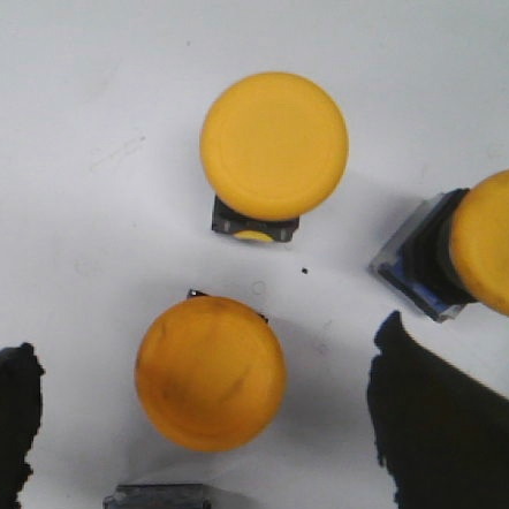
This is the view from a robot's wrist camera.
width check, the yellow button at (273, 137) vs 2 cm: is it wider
Yes.
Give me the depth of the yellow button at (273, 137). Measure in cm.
14.4 cm.
